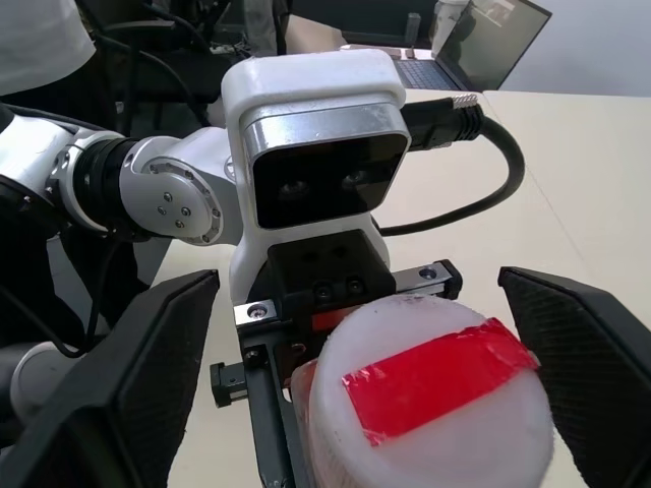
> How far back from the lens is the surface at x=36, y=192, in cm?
About 24.6 cm
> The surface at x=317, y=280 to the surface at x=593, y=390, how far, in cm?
About 7.5 cm
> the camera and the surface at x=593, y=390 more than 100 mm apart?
No
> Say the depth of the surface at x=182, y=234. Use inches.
About 9.0 in
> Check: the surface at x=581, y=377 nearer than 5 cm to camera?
No
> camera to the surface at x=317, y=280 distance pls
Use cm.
About 12.5 cm
